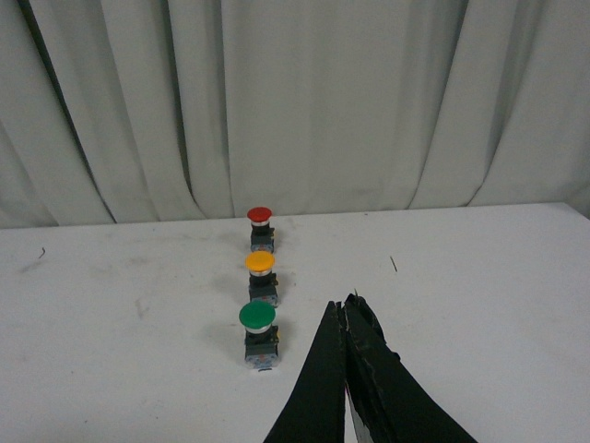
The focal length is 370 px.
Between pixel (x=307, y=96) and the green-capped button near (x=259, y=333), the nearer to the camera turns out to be the green-capped button near (x=259, y=333).
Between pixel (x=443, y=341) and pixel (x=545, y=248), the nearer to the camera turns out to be pixel (x=443, y=341).
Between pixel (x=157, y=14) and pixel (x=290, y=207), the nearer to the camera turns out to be pixel (x=157, y=14).
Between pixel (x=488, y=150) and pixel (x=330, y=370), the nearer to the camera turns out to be pixel (x=330, y=370).
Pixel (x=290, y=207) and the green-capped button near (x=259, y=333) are 33cm apart.
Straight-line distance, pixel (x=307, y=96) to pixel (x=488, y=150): 33cm.
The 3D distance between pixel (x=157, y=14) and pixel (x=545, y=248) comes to 68cm.
